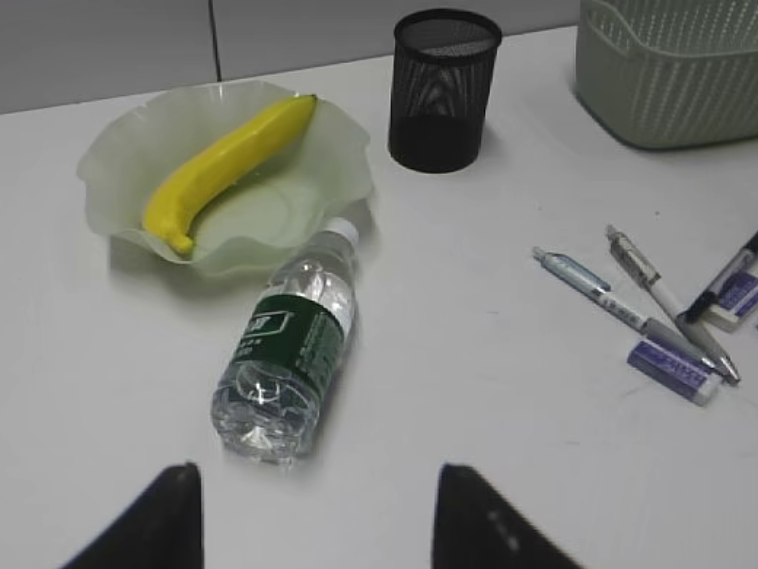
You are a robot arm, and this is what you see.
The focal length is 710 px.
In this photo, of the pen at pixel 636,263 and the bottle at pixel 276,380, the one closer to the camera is the bottle.
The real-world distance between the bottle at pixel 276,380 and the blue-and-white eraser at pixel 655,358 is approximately 236 mm.
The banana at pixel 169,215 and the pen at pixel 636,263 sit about 329 mm from each other.
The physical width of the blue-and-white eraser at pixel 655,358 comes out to 22 mm.
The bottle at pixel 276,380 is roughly 59 mm across.
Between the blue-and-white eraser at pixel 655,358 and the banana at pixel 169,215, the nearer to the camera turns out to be the blue-and-white eraser.
